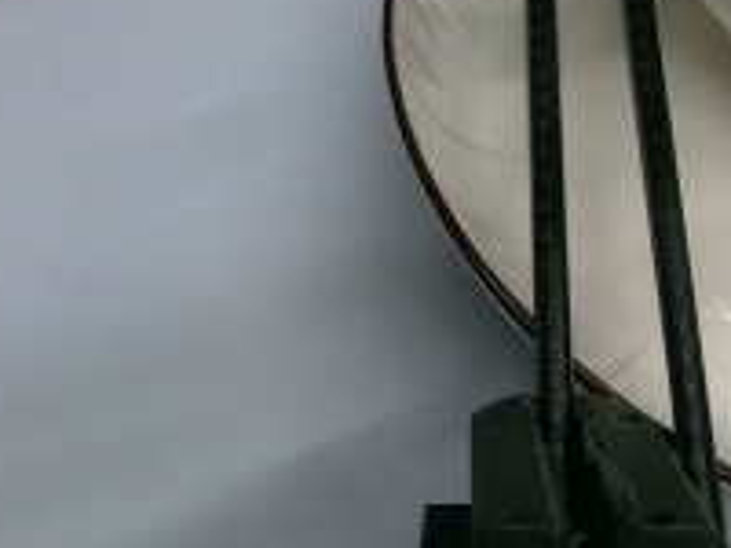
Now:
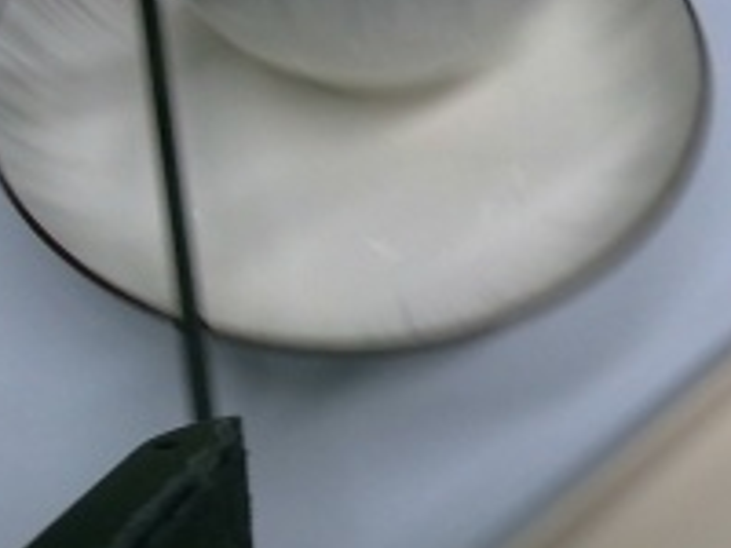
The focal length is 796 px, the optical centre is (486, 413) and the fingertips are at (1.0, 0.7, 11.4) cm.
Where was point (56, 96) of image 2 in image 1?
[454, 46]
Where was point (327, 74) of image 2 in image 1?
out of view
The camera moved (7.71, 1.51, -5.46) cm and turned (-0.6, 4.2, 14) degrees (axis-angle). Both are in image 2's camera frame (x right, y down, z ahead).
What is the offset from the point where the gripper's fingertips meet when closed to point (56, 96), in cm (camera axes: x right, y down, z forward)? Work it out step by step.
Match in image 1: (454, 46)
Lens distortion: small
Without the rotation = (454, 46) rotated by (0.6, -4.2, -14) degrees = (305, 58)
Shift in x = 305 - 56 = 249 px
Pixels from centre = 305 - 486 = -181 px
Depth = (focal length × move right - pixels from centre × move ahead) / shift = (796 × 7.71 - (-181) × (-5.46)) / 249 = (6137.16 - 988.26) / 249 = 5148.9 / 249 = 20.7 cm
Right of the camera = (x - centre x) × depth / focal length = (56 - 486) × 20.7 / 796 = -11.2 cm
Down from the camera = (y - centre y) × depth / focal length = (96 - 413) × 20.7 / 796 = -8.2 cm
From the fingertips = (right, down, depth) - fingertips = (-11.2, -8.2, 20.7) - (1.0, 0.7, 11.4) = (-12.2, -8.9, 9.3) cm
Is that point where the fingertips would close? no
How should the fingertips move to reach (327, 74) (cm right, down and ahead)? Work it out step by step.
Match in image 1: out of view, so can't triangulate
Depth by eye ≈ 19.2 cm
Right of the camera = (x - centre x) × depth / focal length = (327 - 486) × 19.2 / 796 = -3.8 cm
Down from the camera = (y - centre y) × depth / focal length = (74 - 413) × 19.2 / 796 = -8.2 cm
From the fingertips = (right, down, depth) - fingertips = (-3.8, -8.2, 19.2) - (1.0, 0.7, 11.4) = (-4.8, -8.9, 7.8) cm
Is that point where the fingertips would close? no
